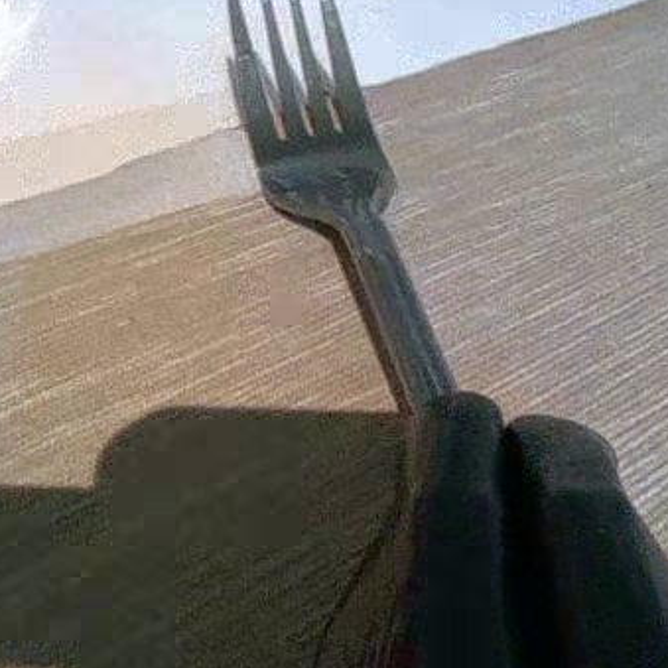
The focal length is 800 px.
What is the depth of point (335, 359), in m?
0.126
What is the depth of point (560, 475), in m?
0.087
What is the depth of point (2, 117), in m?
0.173
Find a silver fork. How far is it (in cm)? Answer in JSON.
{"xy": [324, 172], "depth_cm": 15.5}
